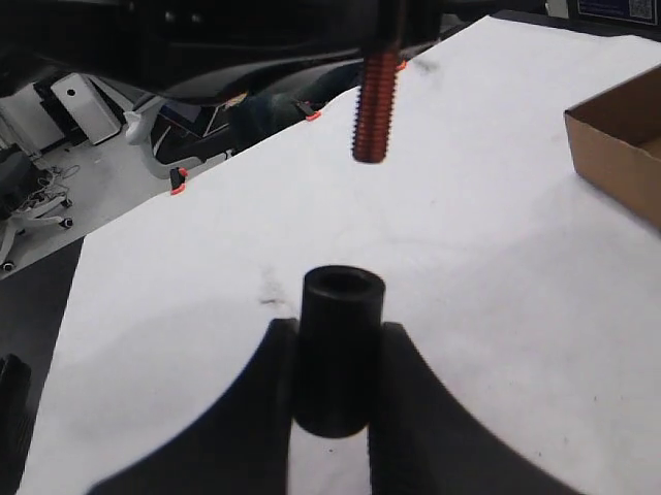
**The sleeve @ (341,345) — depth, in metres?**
Somewhere near 0.103 metres.

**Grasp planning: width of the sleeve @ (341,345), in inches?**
0.7 inches wide.

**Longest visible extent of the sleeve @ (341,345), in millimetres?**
36 millimetres end to end.

